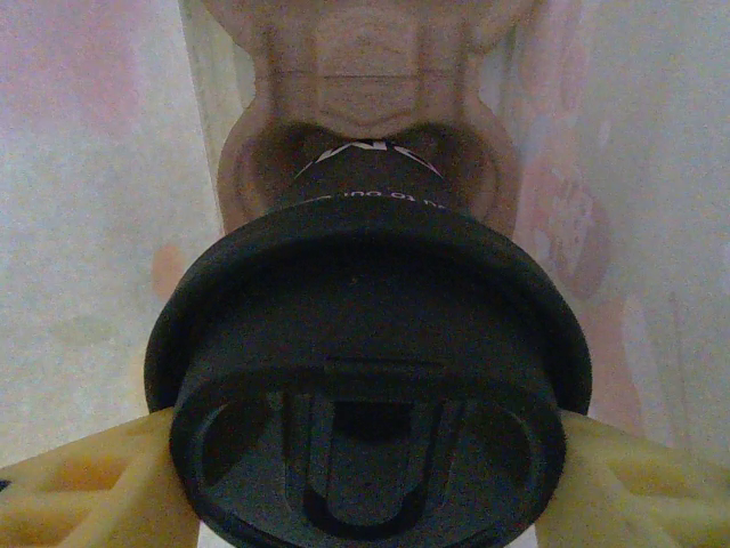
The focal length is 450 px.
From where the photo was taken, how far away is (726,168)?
19.2 centimetres

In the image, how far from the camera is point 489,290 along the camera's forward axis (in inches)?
3.06

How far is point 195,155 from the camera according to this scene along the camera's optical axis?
7.70 inches

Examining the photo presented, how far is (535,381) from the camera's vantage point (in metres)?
0.068

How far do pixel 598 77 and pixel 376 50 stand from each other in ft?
0.322

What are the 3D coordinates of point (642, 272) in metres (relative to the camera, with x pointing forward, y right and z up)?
(0.213, 0.134, 0.001)

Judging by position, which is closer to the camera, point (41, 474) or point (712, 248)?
point (41, 474)

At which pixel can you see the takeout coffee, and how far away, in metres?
[365,377], 0.061 metres

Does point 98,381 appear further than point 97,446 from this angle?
Yes

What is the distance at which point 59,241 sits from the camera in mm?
217

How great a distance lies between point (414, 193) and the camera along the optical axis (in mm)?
97

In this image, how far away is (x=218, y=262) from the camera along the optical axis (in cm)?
7.6

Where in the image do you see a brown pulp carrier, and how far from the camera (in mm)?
(365, 69), 139 mm

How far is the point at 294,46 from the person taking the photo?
5.32 inches

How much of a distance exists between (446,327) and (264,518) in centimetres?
5.3

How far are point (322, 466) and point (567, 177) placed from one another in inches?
6.76

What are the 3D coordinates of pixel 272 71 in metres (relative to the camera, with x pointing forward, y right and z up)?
(0.139, -0.028, 0.063)

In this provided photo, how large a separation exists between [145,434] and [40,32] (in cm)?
17.6
